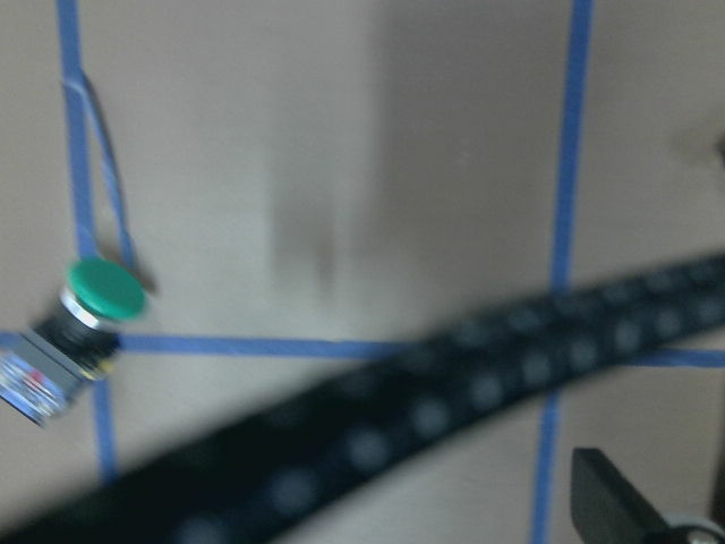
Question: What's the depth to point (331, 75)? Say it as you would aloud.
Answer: twenty-four centimetres

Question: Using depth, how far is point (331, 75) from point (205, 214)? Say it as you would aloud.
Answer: nine centimetres

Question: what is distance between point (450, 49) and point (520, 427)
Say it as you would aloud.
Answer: nineteen centimetres

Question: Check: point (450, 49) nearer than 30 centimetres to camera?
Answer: yes

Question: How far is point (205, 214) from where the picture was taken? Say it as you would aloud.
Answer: twenty-six centimetres

